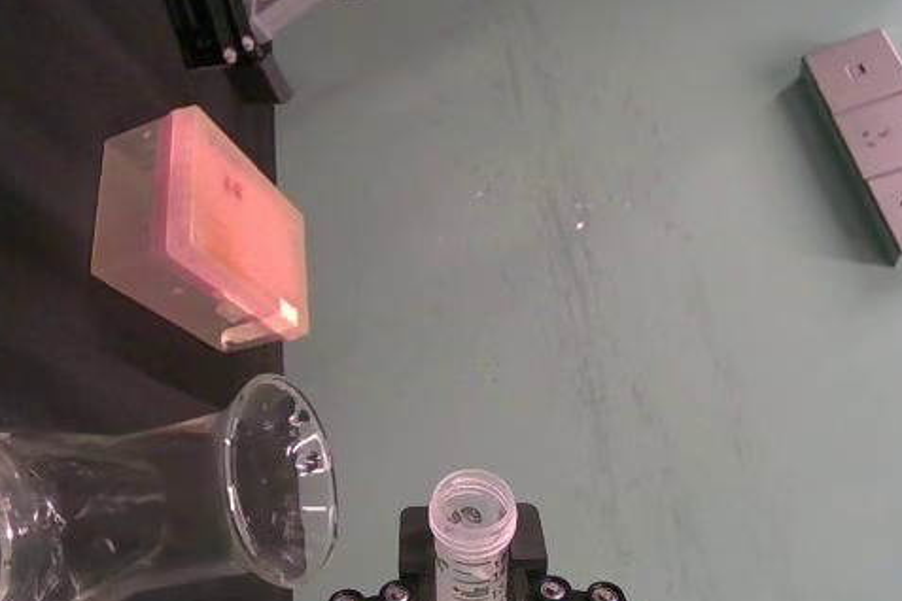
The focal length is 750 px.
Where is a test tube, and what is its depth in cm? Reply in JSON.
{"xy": [473, 513], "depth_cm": 14.9}
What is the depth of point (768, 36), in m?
0.85
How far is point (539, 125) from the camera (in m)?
0.90
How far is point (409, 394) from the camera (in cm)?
81.8
